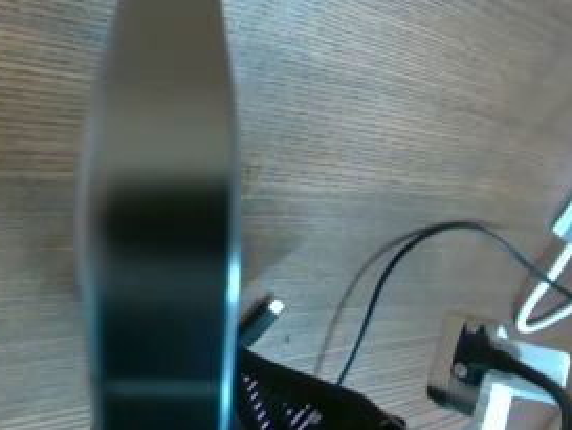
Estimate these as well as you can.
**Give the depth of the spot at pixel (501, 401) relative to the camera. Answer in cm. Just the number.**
29.7

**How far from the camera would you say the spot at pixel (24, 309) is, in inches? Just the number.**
10.2

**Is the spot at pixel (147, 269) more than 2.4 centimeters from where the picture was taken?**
Yep.

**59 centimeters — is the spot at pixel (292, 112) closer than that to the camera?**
Yep.

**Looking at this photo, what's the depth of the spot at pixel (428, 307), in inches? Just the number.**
19.8

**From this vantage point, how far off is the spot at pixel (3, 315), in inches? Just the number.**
10.0

